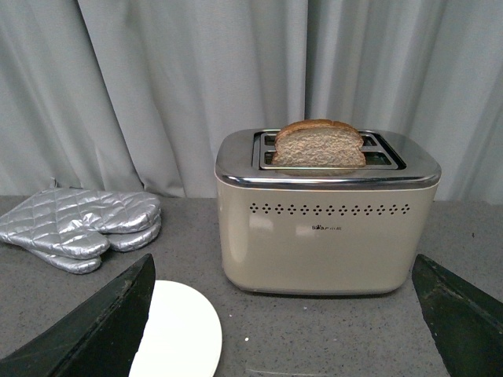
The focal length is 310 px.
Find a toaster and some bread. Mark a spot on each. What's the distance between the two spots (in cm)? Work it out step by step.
Toaster: at (306, 231), depth ≈ 34.8 cm
Bread: at (311, 143), depth ≈ 33.6 cm
Offset across the image ≈ 9.6 cm
Depth offset = 34.8 - 33.6 = 1.2 cm
Total distance = sqrt(offset across the image^2 + depth offset^2) = sqrt(9.6^2 + 1.2^2) = 9.7 cm
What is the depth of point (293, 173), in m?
0.325
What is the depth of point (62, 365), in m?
0.059
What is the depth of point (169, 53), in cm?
52.8
